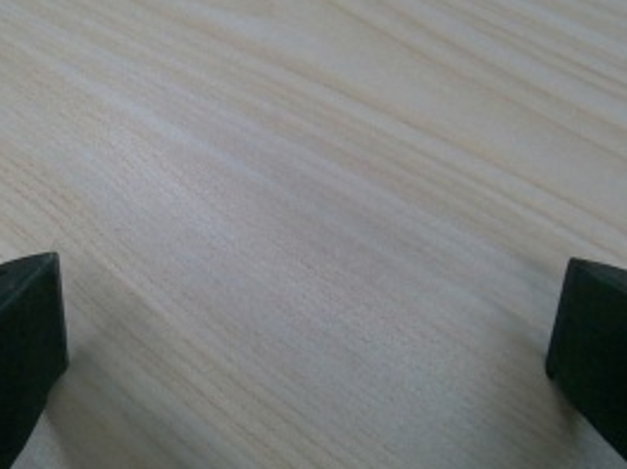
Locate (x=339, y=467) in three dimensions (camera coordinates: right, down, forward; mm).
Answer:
(4, 41, 92)

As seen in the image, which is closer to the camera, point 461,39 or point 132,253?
point 132,253

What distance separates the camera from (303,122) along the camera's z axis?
0.126m

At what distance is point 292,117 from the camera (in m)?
0.127

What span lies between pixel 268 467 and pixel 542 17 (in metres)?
0.137

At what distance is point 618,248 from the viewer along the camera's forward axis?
11.9cm

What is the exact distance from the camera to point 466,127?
13.0 centimetres

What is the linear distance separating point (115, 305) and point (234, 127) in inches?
2.00

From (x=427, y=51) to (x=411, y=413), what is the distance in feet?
0.305

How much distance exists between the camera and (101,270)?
0.340 feet

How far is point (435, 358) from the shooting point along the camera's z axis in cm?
10.3

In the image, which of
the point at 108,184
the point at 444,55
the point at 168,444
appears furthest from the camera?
the point at 444,55

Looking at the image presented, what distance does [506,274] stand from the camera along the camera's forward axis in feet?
0.371

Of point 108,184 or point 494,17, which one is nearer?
point 108,184

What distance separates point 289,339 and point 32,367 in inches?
1.87

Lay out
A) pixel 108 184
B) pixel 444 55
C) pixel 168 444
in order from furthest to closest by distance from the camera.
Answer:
pixel 444 55 → pixel 108 184 → pixel 168 444

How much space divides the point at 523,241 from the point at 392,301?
1.29 inches

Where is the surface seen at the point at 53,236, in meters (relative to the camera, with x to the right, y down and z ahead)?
(-0.056, 0.000, 0.106)

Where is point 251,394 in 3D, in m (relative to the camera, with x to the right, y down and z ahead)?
(-0.012, 0.030, 0.096)

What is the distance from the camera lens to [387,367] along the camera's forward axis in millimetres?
101

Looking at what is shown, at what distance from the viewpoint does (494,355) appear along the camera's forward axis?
0.344 ft

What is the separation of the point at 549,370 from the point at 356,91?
7.6cm

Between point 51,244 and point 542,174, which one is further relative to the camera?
point 542,174
